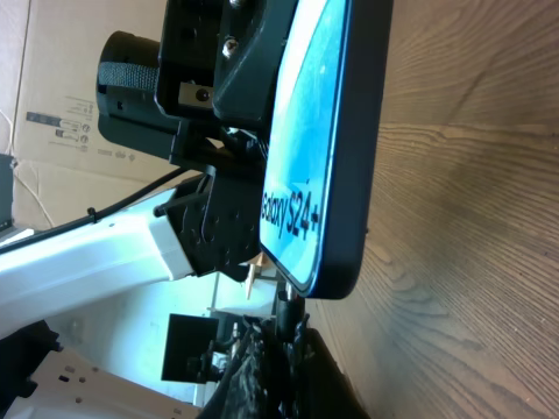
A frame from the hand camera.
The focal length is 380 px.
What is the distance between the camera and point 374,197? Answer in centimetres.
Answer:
Estimated at 52.8cm.
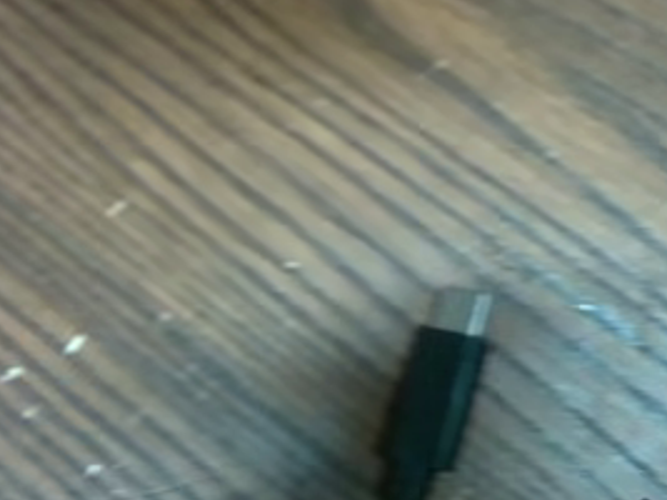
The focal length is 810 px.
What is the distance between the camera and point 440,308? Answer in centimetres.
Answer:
Estimated at 12.8cm.
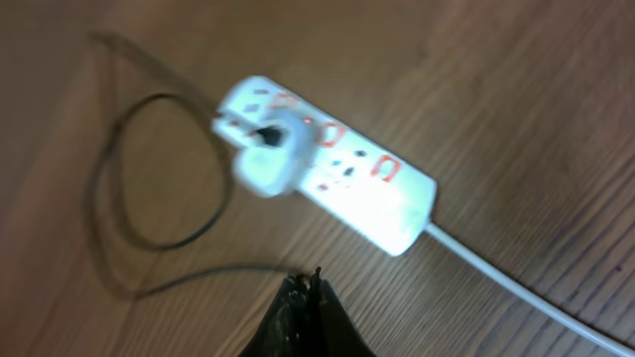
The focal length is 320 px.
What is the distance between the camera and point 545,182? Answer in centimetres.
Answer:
Estimated at 23.5cm.
